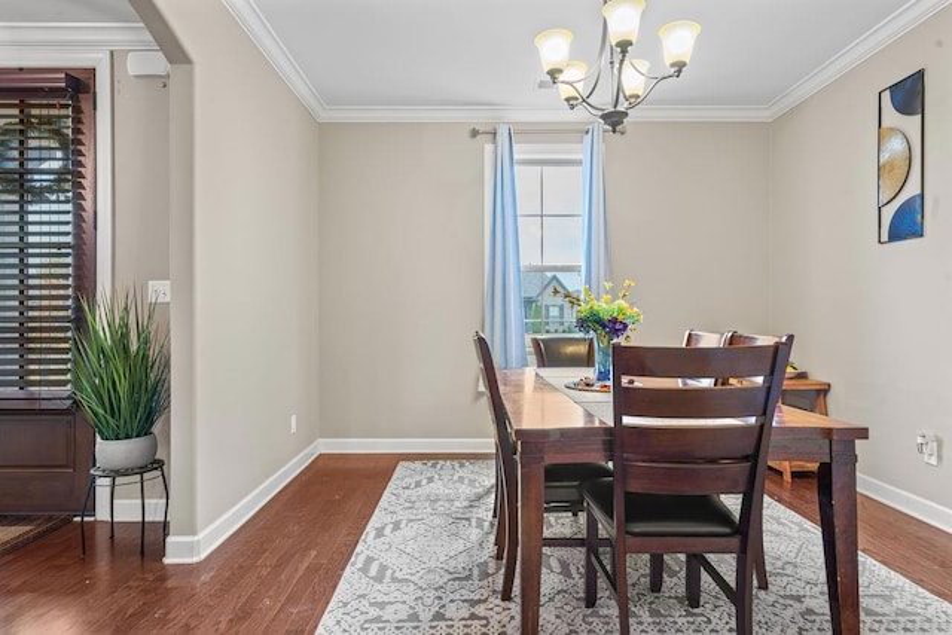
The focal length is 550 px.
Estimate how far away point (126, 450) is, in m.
2.451
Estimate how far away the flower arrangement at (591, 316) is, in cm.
232.2
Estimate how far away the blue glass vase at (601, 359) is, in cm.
243.8
